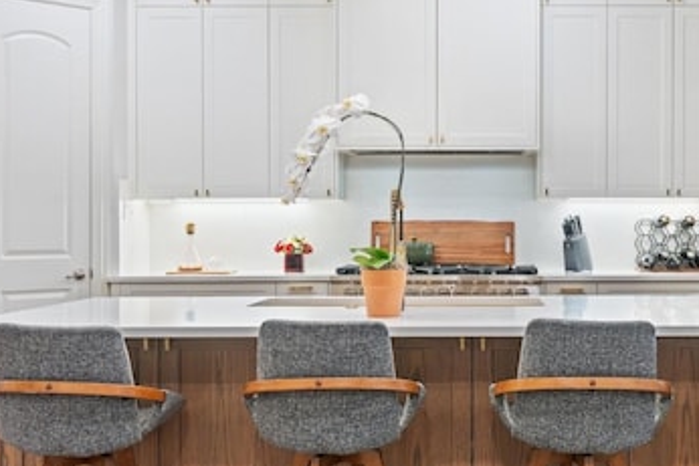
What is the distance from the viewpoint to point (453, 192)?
5931 millimetres

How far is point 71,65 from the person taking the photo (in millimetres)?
5649

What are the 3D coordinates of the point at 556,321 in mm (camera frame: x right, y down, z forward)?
(548, 236, 2547)

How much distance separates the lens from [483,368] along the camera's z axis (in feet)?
9.82

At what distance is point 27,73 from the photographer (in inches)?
217

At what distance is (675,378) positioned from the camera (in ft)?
9.70

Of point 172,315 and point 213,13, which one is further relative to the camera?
point 213,13

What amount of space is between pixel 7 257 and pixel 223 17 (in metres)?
1.77

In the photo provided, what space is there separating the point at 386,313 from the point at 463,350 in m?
0.26

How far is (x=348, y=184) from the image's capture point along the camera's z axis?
601 centimetres

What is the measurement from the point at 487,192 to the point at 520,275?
76 centimetres

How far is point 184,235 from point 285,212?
0.64 m

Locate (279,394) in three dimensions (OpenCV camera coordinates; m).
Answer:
(-0.18, 0.42, 2.61)

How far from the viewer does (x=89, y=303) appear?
3620 millimetres

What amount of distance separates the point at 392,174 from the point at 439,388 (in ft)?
10.0

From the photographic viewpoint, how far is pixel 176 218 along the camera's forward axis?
6.19 m

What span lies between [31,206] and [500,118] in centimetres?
262

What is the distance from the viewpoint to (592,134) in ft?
18.0

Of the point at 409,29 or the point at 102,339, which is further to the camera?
the point at 409,29

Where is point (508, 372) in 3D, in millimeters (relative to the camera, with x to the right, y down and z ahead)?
(487, 429, 2976)

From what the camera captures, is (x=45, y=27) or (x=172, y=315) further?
(x=45, y=27)
